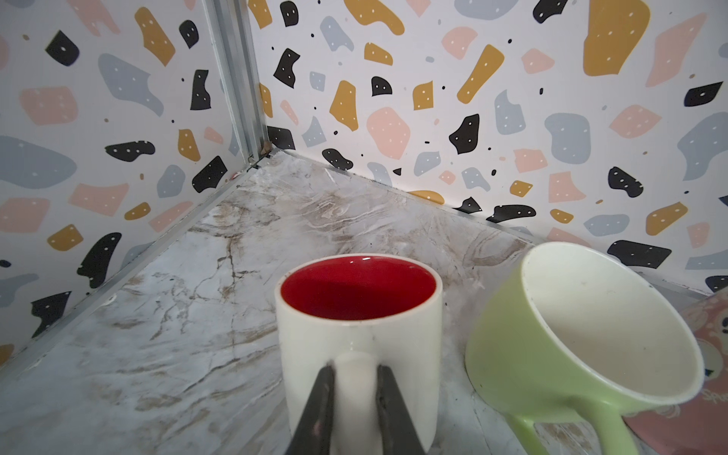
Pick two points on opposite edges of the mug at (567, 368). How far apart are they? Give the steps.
True span ≈ 11.2 cm
Edges: (510, 427), (649, 284)
Apparent span = √((649 - 510)² + (427 - 284)²) = 199 px
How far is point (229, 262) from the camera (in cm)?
24.6
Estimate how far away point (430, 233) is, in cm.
29.9
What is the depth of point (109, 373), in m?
0.180
